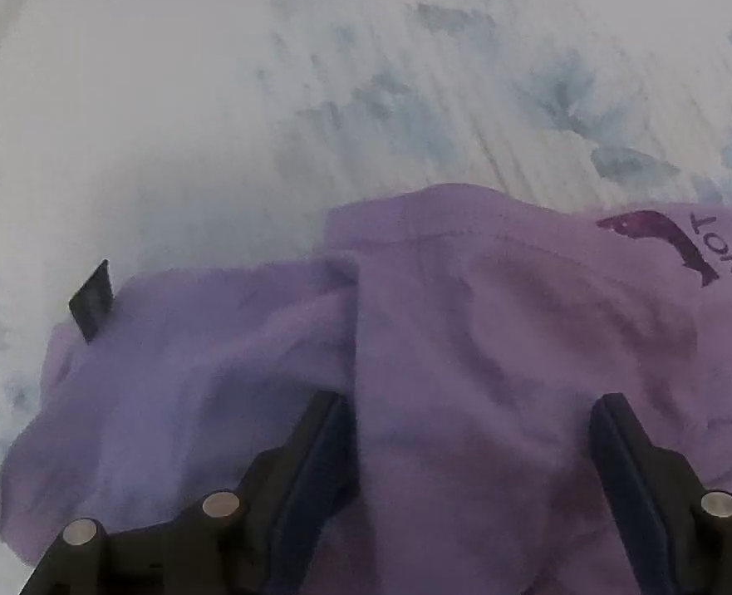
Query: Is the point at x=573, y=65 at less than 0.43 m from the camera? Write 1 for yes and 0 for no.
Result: 1
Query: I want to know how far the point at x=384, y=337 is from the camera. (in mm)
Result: 120 mm.
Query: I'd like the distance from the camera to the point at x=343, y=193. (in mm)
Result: 172 mm.
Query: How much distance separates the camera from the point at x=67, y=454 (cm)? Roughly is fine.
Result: 13 cm.
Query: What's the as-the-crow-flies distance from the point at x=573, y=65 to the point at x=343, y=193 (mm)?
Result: 115 mm.
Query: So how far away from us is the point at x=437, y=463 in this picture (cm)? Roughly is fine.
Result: 11 cm.
